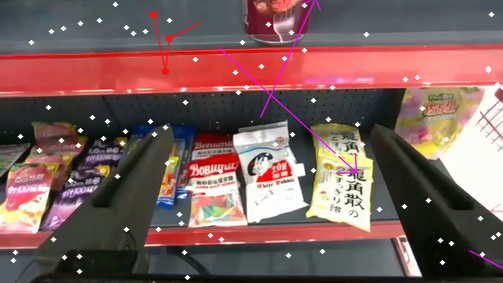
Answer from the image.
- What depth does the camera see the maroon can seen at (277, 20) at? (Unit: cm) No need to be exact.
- 23 cm
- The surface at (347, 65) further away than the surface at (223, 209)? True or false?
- false
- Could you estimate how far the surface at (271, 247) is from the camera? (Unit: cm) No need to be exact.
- 90 cm
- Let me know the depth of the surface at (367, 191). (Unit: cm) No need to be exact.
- 58 cm
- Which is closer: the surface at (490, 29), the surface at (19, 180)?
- the surface at (490, 29)
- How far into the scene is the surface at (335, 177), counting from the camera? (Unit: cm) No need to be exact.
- 60 cm
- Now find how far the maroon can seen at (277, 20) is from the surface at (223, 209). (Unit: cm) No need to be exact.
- 43 cm
